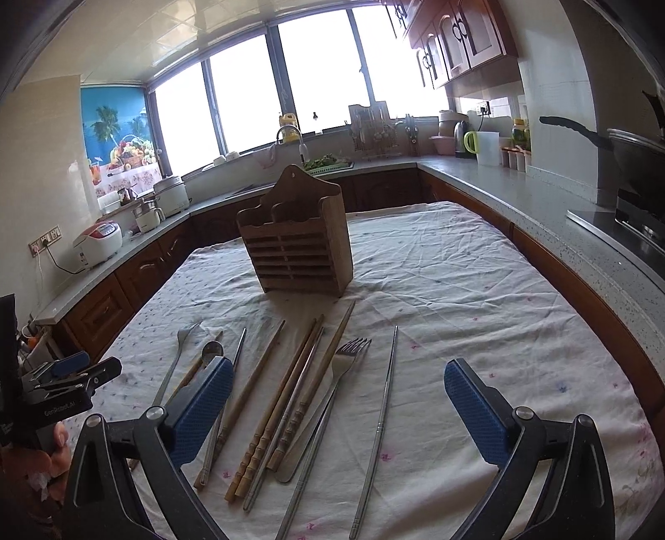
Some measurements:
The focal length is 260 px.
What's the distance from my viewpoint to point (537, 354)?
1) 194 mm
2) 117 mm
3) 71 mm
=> 1)
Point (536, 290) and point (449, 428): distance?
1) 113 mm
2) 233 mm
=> 2)
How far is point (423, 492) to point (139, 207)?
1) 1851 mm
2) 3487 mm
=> 1)
